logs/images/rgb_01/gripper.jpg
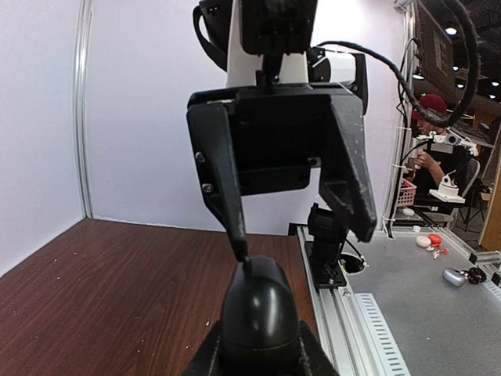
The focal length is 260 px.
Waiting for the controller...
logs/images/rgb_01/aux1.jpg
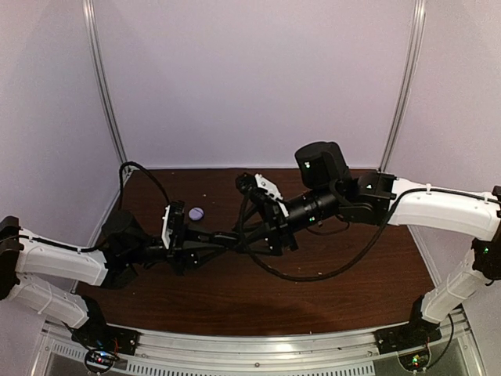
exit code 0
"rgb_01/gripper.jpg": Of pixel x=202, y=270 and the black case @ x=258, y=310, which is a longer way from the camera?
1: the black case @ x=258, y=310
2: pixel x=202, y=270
2
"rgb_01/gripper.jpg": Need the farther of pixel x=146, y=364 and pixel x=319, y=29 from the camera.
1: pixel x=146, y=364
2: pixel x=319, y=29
2
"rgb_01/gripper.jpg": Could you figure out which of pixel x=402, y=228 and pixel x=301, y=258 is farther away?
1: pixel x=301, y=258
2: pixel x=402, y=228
2
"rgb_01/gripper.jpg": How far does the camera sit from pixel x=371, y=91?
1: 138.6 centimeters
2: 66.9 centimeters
2
